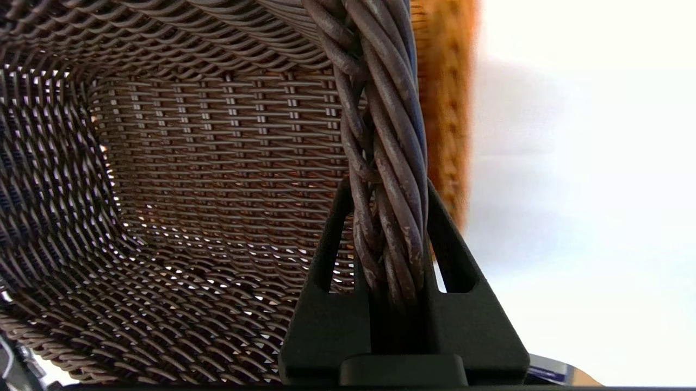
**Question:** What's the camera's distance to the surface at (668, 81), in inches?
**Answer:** It's roughly 8.9 in from the lens.

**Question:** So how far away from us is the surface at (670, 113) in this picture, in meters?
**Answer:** That's 0.231 m.

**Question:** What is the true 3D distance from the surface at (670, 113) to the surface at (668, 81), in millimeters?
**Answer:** That's roughly 21 mm.

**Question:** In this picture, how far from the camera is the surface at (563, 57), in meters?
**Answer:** About 0.244 m.

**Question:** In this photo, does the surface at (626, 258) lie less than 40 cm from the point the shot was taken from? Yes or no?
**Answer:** Yes

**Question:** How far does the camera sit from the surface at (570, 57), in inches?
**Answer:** Around 9.6 in.

